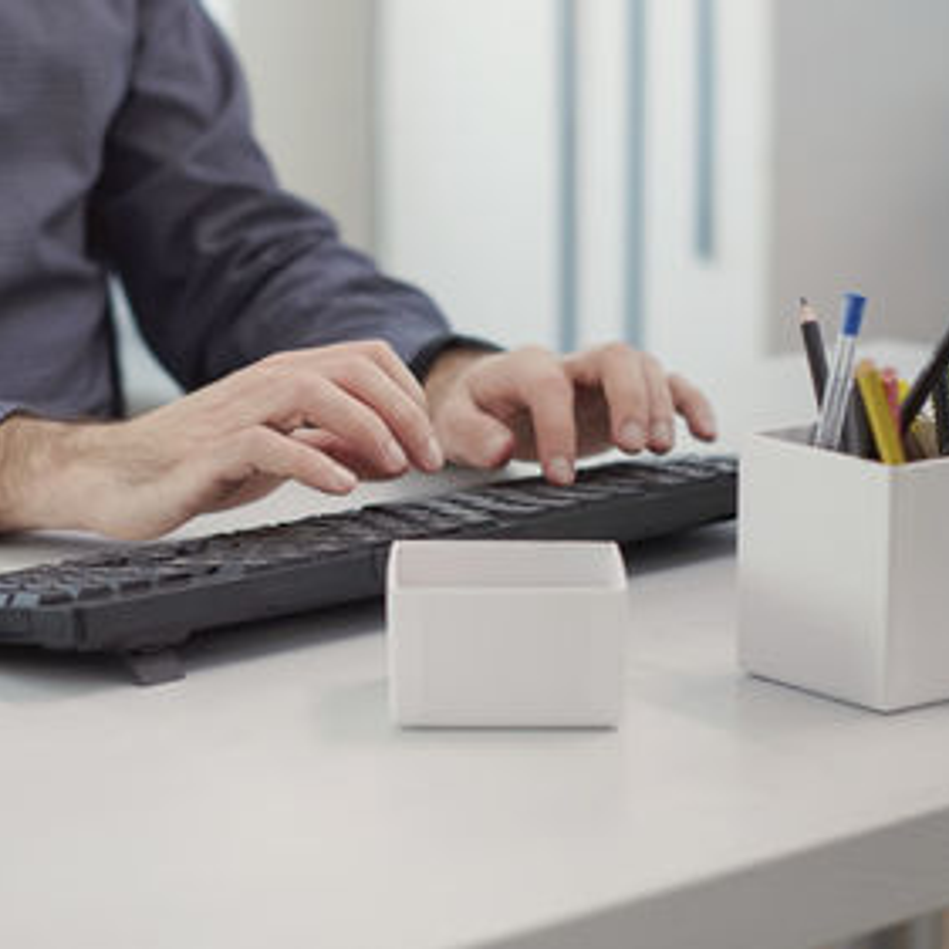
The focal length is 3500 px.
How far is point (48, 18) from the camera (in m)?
2.12
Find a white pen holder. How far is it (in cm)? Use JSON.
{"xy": [893, 572], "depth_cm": 132.8}
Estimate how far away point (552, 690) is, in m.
1.32
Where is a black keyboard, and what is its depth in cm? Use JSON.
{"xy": [302, 558], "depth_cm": 145.2}
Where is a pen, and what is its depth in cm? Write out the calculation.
Pixel: (839, 376)
Edges: (825, 447), (859, 295)
Span in pixels = √((859 − 825)² + (447 − 295)²) = 156 px
Real span ≈ 6.1 cm
Depth = focal length × real span ÷ span in pixels = 3500 × 6.1 ÷ 156 = 136.9 cm
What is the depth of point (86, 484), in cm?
161.9
